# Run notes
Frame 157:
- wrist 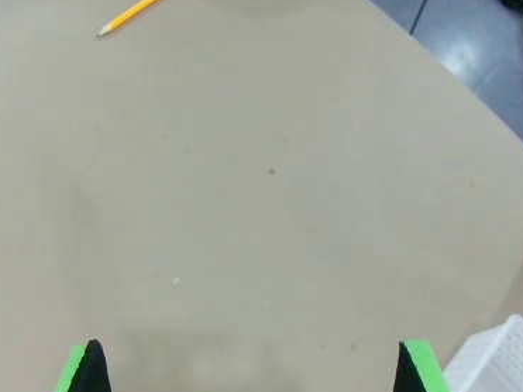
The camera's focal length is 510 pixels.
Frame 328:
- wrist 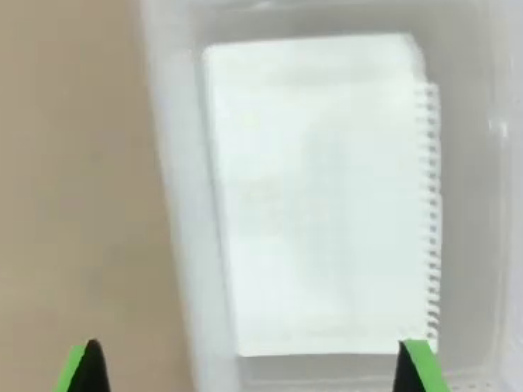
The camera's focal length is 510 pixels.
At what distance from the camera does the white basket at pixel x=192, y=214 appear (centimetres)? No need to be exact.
28
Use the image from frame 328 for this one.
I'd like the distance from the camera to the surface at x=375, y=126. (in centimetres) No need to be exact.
31
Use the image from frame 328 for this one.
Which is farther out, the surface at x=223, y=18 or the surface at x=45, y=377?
surface at x=45, y=377
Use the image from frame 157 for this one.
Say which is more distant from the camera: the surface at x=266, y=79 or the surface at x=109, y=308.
surface at x=266, y=79
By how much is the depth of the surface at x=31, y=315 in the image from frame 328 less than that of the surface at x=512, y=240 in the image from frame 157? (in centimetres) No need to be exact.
12
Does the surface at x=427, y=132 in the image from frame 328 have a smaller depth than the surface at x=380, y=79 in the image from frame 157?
yes
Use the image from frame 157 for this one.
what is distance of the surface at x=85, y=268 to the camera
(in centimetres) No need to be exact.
41
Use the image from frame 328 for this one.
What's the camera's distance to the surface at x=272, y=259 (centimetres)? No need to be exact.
33
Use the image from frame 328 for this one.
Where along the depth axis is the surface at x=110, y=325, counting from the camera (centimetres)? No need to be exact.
36
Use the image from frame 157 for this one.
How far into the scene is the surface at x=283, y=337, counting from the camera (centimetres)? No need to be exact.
42
